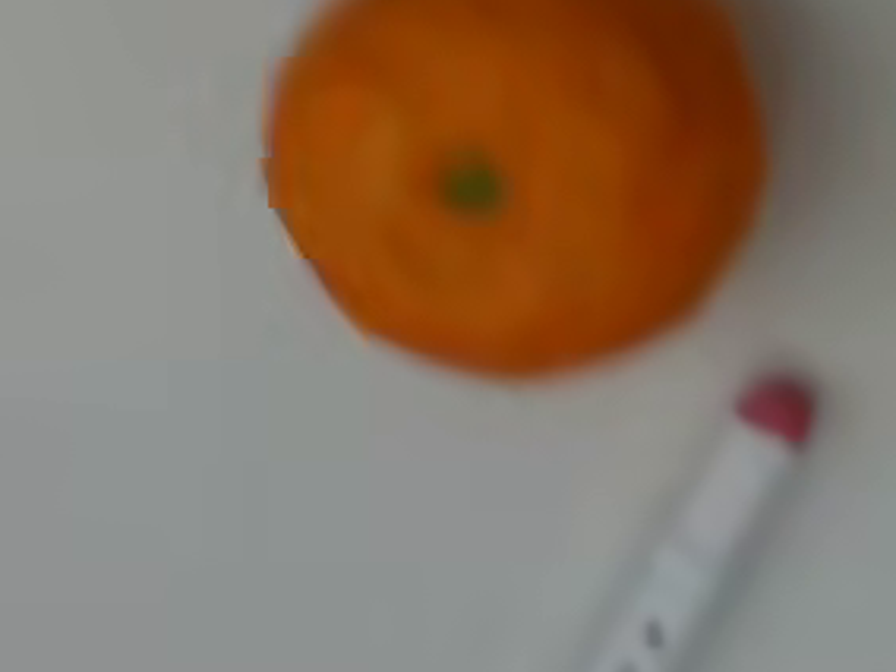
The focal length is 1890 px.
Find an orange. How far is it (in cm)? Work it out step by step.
Location: (518, 165)
Edges: (289, 232), (745, 64)
Apparent size = √((745 − 289)² + (232 − 64)²) = 486 px
Real size ≈ 7.1 cm
Depth = focal length × real size / apparent size = 1890 × 7.1 / 486 = 27.6 cm
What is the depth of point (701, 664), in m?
0.328
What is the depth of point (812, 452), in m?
0.318
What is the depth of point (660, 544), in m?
0.325
